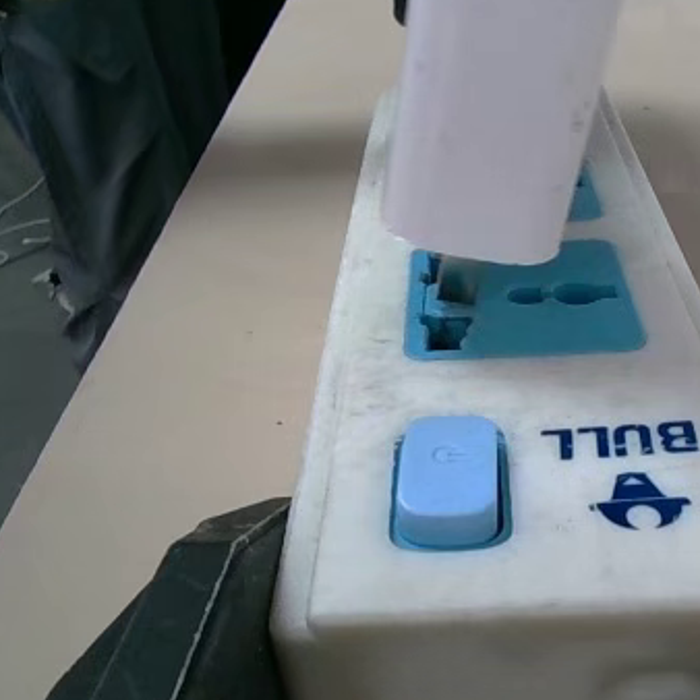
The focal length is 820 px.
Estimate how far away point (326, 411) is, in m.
0.10
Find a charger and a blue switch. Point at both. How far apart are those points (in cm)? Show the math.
Charger: pixel (498, 100), depth ≈ 8.3 cm
Blue switch: pixel (450, 481), depth ≈ 8.3 cm
Gap across the image ≈ 3.9 cm
Depth gap = 8.3 - 8.3 = 0.0 cm
Distance = √(gap across the image² + depth gap²) = √(3.9² + 0.0²) = 3.9 cm
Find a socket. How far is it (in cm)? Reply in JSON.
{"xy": [527, 301], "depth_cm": 11.7}
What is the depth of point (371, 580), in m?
0.08
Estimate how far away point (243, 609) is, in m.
0.07
